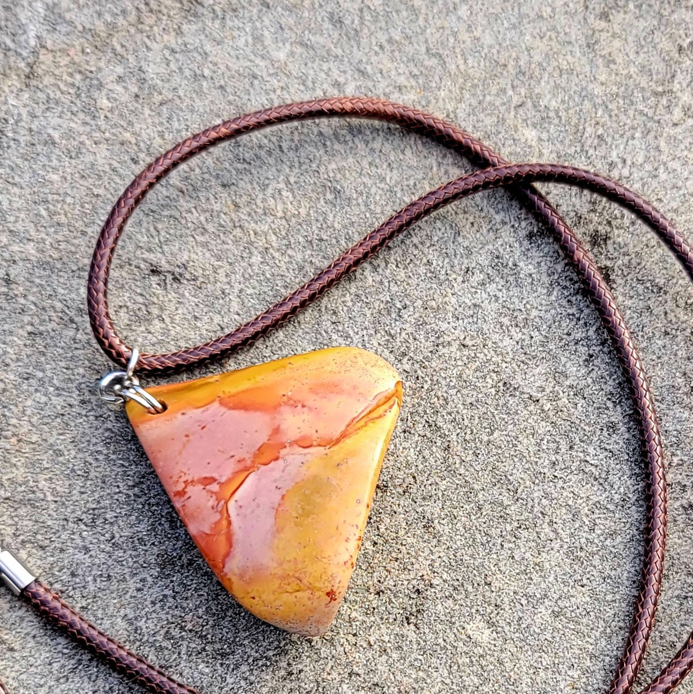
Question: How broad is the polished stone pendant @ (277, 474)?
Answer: 0.040 m.

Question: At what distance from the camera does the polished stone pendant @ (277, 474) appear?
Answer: 0.151 m.

